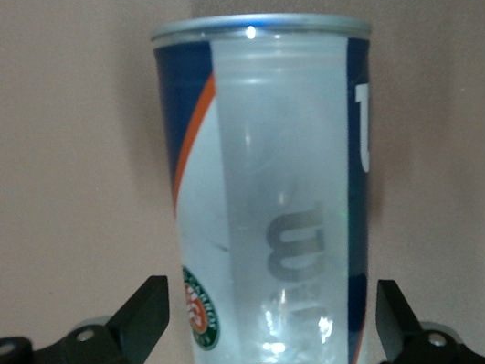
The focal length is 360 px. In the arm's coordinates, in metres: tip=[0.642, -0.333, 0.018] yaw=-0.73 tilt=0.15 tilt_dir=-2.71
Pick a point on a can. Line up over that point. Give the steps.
Can: pixel (274, 199)
Going straight down, the gripper lands at: (278, 272)
Gap right in the picture ≈ 0.009 m
Gap up in the picture ≈ 0.064 m
Picture right, in the arm's axes = (cos(yaw), sin(yaw)) = (cos(-0.73), sin(-0.73)) = (0.745, -0.667)
Picture up, in the arm's axes = (-sin(yaw), cos(yaw)) = (0.667, 0.745)
Move = gap right × picture right + gap up × picture up = 0.009 × (0.745, -0.667) + 0.064 × (0.667, 0.745) = (0.049, 0.042) m
Goal = tip + move = (0.642, -0.333) + (0.049, 0.042) = (0.691, -0.291) m
Length of the move = √(0.049² + 0.042²) = 0.065 m
Lined up to begin with (within 0.02 m)? 0.065 ≥ 0.02, so no
